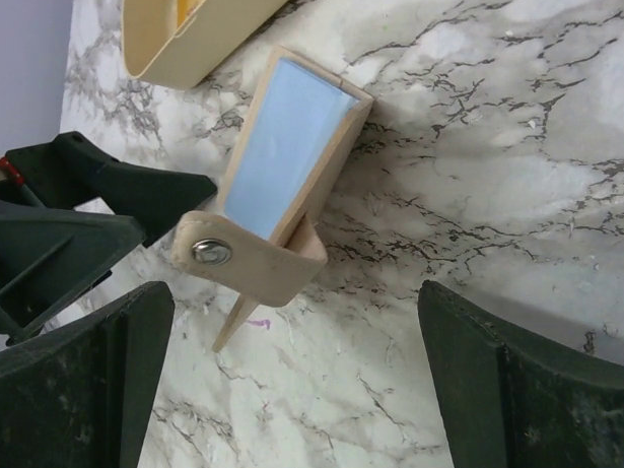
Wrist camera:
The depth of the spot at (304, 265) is 134 mm.
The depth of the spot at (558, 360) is 78 mm.
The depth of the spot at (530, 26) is 151 mm.
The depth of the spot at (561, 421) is 64 mm.
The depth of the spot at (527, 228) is 149 mm.
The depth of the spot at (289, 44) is 249 mm.
